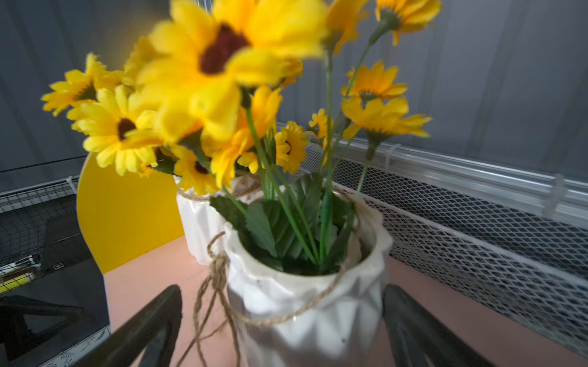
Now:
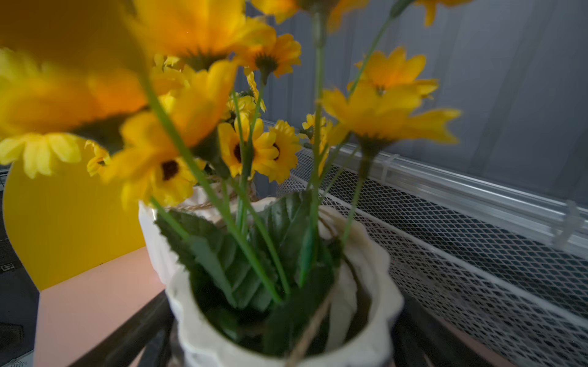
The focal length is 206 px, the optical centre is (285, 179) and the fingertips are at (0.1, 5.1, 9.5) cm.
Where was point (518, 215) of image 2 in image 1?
[510, 190]
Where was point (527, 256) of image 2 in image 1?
[520, 227]
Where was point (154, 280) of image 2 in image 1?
[192, 262]
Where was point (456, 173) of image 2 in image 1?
[454, 157]
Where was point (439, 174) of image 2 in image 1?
[437, 159]
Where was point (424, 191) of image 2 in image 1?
[424, 175]
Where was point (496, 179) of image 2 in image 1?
[491, 159]
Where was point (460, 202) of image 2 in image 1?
[456, 183]
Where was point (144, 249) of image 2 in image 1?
[181, 238]
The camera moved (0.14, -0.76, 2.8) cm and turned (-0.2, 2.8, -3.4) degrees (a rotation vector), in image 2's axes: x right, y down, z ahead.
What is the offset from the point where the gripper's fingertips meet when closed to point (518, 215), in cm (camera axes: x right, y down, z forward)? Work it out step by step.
In image 1: (510, 190)
Lens distortion: small
With the camera's turn undone = (510, 190) rotated by (0.2, -2.8, 3.4) degrees = (488, 201)
Disparity in x = 488 - 518 = -30 px
Pixels from centre = 488 - 285 = 203 px
Depth = (focal length * move right - pixels from centre * move ahead) / disparity = (206 * 0.14 - 203 * 2.8) / (-30) = (28.84 - 568.4) / (-30) = -539.56 / (-30) = 18.0 cm
Right of the camera ≈ 20.4 cm
Down from the camera ≈ 2.9 cm
From the fingertips = (right, down, depth) - fingertips = (20.4, 2.9, 18.0) - (0.1, 5.1, 9.5) = (20.3, -2.2, 8.5) cm
Between the fingers? no
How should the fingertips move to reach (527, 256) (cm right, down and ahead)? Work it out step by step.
In image 1: (520, 227)
Lens distortion: small
With the camera's turn undone = (520, 227) rotated by (0.2, -2.8, 3.4) degrees = (495, 237)
Disparity in x = 495 - 527 = -32 px
Pixels from centre = 495 - 285 = 210 px
Depth = (focal length * move right - pixels from centre * move ahead) / disparity = (206 * 0.14 - 210 * 2.8) / (-32) = (28.84 - 588) / (-32) = -559.16 / (-32) = 17.5 cm
Right of the camera ≈ 20.6 cm
Down from the camera ≈ 6.1 cm
From the fingertips = (right, down, depth) - fingertips = (20.6, 6.1, 17.5) - (0.1, 5.1, 9.5) = (20.5, 1.0, 8.0) cm
Between the fingers? no
